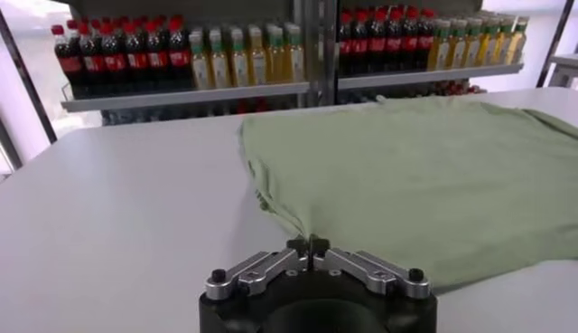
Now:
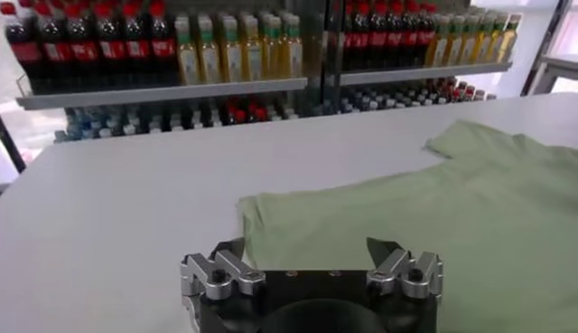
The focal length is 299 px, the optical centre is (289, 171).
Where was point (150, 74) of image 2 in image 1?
[168, 81]
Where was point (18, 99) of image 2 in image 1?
[62, 102]
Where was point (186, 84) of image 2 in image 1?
[199, 89]
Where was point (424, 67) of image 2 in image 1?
[427, 70]
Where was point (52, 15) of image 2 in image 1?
[91, 34]
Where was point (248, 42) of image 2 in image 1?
[254, 51]
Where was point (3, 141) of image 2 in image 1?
[49, 137]
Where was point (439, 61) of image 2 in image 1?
[442, 65]
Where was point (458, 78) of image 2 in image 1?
[470, 82]
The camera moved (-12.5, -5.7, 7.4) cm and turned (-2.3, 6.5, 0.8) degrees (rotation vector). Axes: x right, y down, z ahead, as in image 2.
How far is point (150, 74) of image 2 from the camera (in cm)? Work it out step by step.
Match in image 1: (168, 81)
Lens distortion: small
Without the rotation = (168, 81) rotated by (2.3, -6.5, -0.8) degrees = (123, 64)
Shift in x = 123 - 150 = -27 px
Pixels from centre = 123 - 289 = -166 px
Depth = (focal length * move right - pixels from centre * move ahead) / shift = (299 * (-12.5) - (-166) * 7.4) / (-27) = (-3737.5 - (-1228.4)) / (-27) = -2509.1 / (-27) = 92.9 cm
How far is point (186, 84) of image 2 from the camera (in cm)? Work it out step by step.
Match in image 1: (199, 89)
Lens distortion: small
Without the rotation = (199, 89) rotated by (2.3, -6.5, -0.8) degrees = (158, 74)
Shift in x = 158 - 186 = -28 px
Pixels from centre = 158 - 289 = -131 px
Depth = (focal length * move right - pixels from centre * move ahead) / shift = (299 * (-12.5) - (-131) * 7.4) / (-28) = (-3737.5 - (-969.4)) / (-28) = -2768.1 / (-28) = 98.9 cm
